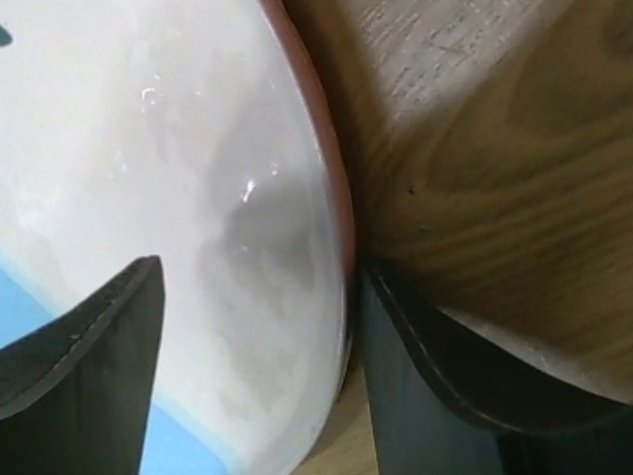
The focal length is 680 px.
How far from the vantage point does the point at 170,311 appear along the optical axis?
184 mm

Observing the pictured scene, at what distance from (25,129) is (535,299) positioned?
143 mm

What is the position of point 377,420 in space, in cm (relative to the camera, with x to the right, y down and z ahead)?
(1.1, 3.3, 12.5)

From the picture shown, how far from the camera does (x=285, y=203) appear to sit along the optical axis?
0.489 feet

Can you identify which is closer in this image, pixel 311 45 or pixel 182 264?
pixel 311 45

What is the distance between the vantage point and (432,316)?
0.353ft

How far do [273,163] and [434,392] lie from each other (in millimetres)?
79

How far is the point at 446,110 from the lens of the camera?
12.9 centimetres

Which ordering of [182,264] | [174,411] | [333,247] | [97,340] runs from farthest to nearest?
1. [174,411]
2. [182,264]
3. [333,247]
4. [97,340]

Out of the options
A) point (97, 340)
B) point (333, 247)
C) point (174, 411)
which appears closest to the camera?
point (97, 340)

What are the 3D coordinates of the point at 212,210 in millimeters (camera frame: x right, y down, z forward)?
(-25, -7, 162)

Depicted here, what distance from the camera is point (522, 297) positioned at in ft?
0.449

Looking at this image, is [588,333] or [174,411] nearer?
[588,333]

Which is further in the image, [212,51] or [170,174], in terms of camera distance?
[170,174]

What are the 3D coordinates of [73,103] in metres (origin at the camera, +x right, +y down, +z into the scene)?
(-0.063, -0.035, 0.173)

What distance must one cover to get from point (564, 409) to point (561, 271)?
0.064 metres

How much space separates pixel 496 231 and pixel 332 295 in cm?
3.8

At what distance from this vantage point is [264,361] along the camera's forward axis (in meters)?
0.171

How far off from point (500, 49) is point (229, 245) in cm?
7.7

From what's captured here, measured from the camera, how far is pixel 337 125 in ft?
0.469

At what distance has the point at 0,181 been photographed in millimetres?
204

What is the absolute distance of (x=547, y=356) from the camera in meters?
0.139
